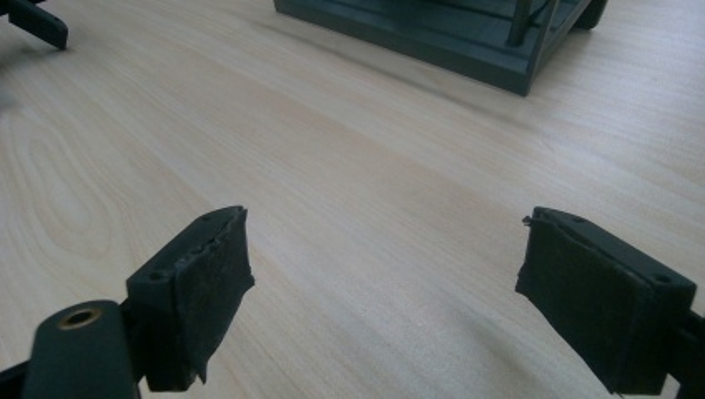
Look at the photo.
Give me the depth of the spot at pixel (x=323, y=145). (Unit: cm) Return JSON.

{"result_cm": 19.3}

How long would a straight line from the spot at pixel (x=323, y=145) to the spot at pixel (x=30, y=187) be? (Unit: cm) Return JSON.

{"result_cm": 16.3}

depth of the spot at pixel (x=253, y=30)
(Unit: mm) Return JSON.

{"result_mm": 296}

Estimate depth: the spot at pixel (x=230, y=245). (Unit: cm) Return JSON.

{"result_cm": 8.3}

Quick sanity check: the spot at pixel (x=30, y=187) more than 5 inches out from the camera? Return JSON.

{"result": true}

